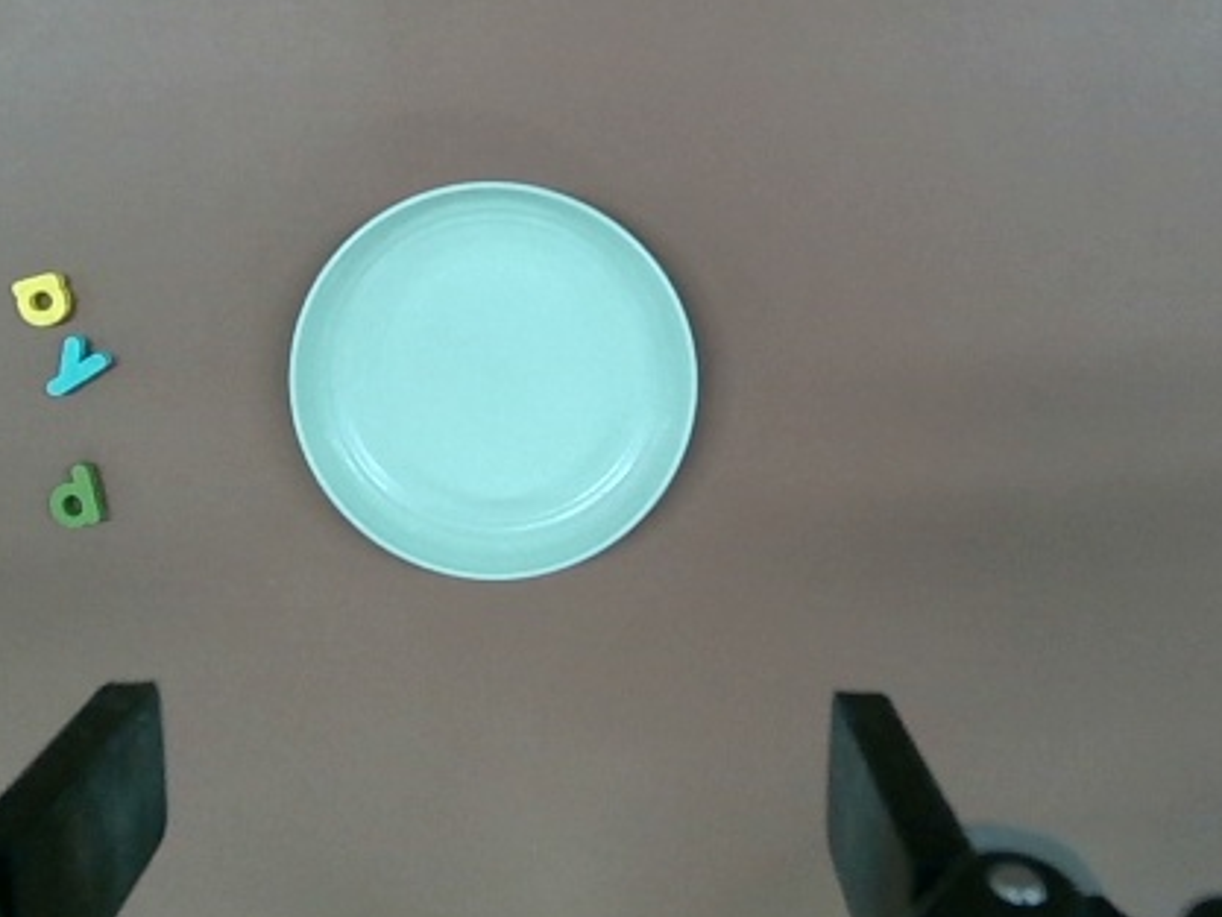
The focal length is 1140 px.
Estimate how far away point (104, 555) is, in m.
0.592
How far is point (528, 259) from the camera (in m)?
0.563
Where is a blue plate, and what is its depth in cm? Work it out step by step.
Position in the image: (493, 370)
Endpoints: (291, 380), (695, 380)
Span in the image = 695 - 291 = 404 px
True span ≈ 19.7 cm
Distance from the camera = focal length * true span / span in the image = 1140 * 19.7 / 404 = 55.6 cm
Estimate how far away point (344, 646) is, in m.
0.599
